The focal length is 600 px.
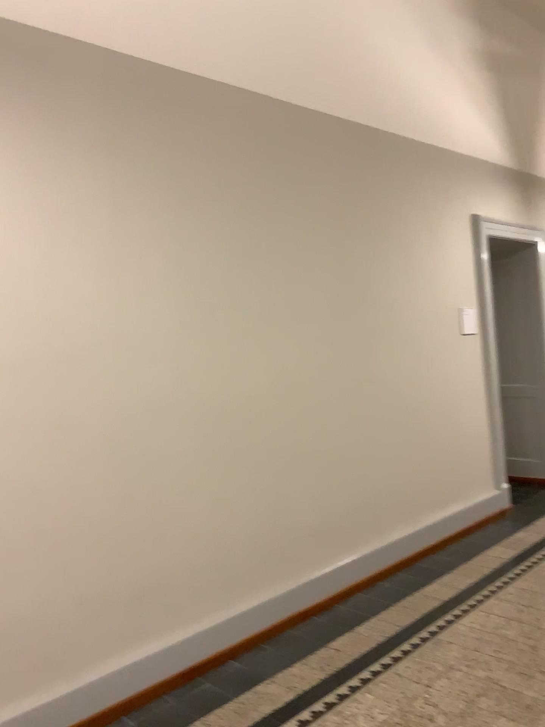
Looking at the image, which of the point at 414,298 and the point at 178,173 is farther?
the point at 414,298

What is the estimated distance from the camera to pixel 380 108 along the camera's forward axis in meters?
4.30

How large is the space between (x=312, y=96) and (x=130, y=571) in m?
2.97

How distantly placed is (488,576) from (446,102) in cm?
357

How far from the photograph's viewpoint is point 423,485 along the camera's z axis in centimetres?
443

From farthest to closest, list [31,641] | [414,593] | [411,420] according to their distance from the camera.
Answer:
[411,420] > [414,593] > [31,641]

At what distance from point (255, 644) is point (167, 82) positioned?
291 cm

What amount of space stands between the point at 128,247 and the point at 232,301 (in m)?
0.67

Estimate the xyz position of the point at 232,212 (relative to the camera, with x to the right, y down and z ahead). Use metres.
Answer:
(-0.21, -0.78, 3.31)

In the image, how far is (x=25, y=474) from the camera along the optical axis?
8.07ft

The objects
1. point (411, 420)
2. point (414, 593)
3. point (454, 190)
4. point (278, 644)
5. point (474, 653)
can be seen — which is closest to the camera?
point (474, 653)

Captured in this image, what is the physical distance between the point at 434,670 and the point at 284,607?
907 mm

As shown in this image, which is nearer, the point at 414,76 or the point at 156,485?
the point at 156,485

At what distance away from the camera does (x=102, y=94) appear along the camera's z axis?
279 centimetres

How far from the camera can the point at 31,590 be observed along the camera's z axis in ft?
8.03

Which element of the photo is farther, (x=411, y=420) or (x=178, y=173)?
(x=411, y=420)

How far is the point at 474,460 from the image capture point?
16.2 feet

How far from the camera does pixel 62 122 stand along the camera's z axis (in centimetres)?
265

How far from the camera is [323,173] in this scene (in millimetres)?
3854

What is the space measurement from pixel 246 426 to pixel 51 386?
1127 mm

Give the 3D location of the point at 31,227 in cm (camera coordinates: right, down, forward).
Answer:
(-101, -54, 254)

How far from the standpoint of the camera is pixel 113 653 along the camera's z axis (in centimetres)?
268

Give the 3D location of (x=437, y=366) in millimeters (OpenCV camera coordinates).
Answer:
(1277, 83, 4637)
